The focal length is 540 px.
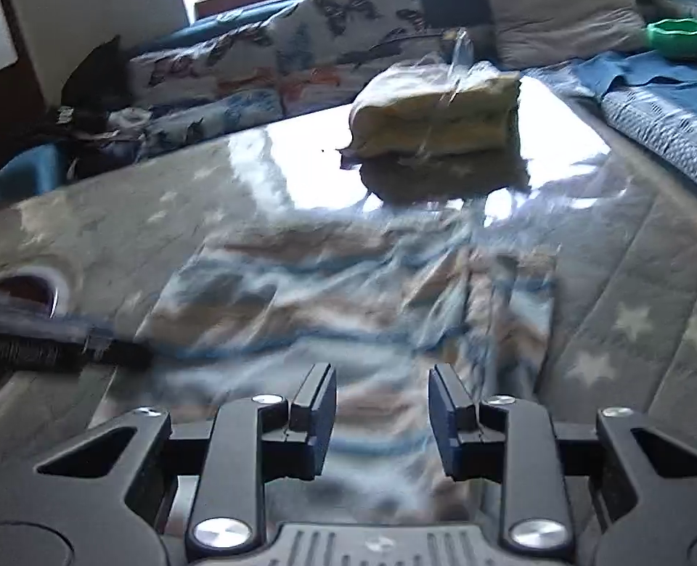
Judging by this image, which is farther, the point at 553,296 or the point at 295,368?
the point at 553,296

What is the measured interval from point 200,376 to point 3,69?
2.78 metres

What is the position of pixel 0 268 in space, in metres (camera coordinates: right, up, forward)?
(-0.382, 0.009, 0.505)

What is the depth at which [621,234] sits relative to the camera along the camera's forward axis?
304 millimetres

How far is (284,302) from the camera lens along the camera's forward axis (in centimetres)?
27.5

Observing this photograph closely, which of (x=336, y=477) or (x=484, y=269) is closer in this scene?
(x=336, y=477)

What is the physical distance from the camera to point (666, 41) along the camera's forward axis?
1.40m

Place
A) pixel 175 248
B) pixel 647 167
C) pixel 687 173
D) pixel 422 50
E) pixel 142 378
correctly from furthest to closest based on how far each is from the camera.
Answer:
pixel 422 50
pixel 687 173
pixel 175 248
pixel 647 167
pixel 142 378

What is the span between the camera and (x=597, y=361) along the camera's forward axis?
0.764 feet

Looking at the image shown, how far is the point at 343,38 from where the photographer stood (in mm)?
1800

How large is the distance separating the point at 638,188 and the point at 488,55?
173.7cm

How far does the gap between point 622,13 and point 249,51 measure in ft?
4.62

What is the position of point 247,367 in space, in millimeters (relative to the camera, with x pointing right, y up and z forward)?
(-47, -40, 249)

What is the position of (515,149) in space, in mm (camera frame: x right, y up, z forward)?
(141, 113, 434)

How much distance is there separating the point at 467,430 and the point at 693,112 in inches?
54.53

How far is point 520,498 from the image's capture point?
0.214 feet

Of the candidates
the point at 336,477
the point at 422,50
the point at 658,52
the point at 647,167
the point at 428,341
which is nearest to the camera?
the point at 336,477

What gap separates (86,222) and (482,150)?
41.5 centimetres

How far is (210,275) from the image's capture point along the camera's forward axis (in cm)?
30.5

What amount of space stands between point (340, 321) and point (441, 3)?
76.38 inches

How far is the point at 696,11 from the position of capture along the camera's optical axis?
4.818 ft

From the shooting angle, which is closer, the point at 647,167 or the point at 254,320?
the point at 254,320

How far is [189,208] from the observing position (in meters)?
0.49
